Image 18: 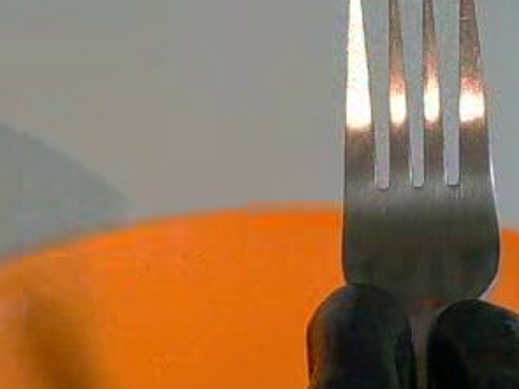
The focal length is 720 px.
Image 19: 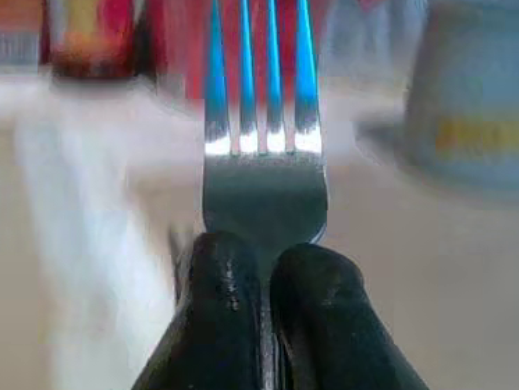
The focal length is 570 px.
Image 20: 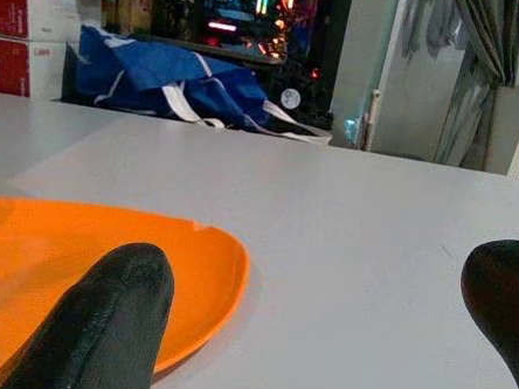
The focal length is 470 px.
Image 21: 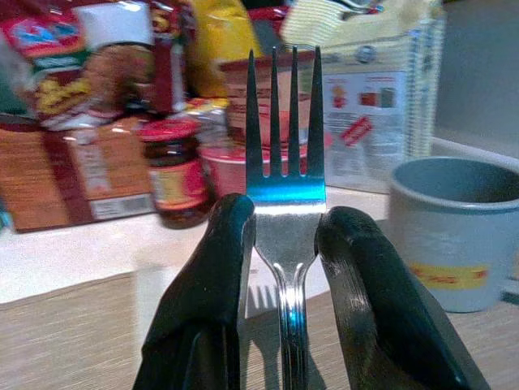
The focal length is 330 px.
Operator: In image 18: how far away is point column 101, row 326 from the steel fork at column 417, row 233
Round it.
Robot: 0.09 m
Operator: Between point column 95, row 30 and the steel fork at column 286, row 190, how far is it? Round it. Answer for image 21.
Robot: 0.29 m
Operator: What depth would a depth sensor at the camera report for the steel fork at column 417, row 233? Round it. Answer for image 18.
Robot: 0.11 m
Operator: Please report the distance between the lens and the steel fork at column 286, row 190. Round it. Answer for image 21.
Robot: 0.12 m
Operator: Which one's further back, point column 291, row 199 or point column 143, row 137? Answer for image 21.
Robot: Point column 143, row 137
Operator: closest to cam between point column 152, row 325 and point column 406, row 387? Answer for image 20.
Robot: Point column 152, row 325
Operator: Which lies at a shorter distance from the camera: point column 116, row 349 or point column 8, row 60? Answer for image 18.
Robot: Point column 116, row 349
